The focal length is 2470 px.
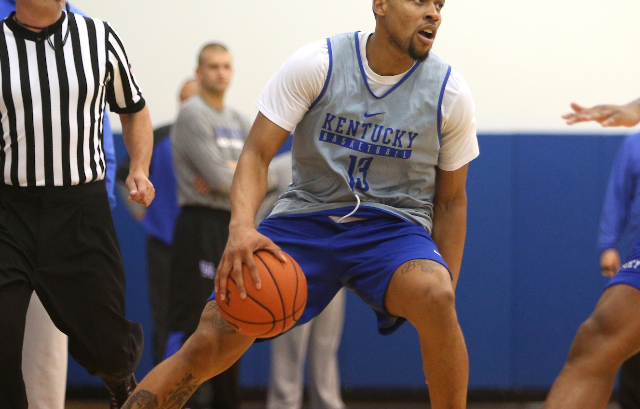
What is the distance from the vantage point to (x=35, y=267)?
8.11 m

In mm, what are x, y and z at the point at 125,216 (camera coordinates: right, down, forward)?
(-1552, 96, 19826)

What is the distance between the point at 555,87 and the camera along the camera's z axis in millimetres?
20449

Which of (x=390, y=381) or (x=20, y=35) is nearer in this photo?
(x=20, y=35)

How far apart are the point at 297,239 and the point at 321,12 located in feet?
43.9

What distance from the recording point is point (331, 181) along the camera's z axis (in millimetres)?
7745

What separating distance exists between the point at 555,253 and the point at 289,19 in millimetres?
3254

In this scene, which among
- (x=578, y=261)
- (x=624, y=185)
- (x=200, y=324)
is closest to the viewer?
(x=200, y=324)

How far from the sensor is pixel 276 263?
7191 mm

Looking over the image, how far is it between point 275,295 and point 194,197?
6.45 metres

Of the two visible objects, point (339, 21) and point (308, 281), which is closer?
point (308, 281)

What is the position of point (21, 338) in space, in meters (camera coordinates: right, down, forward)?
(-0.96, 0.43, 8.00)

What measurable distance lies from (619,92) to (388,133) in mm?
12934

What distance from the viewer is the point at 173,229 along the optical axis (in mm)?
14473

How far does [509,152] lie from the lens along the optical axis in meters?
19.5

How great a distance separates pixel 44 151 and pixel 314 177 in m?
0.96

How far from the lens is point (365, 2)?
21.0 metres

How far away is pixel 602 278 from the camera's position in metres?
19.1

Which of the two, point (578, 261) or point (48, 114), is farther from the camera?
point (578, 261)

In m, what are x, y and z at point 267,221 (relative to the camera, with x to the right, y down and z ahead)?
(-0.16, 0.05, 7.82)

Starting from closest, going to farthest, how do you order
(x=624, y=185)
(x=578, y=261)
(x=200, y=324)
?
1. (x=200, y=324)
2. (x=624, y=185)
3. (x=578, y=261)

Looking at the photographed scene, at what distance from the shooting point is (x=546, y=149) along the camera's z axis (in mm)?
19391

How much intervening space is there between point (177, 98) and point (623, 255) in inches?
192
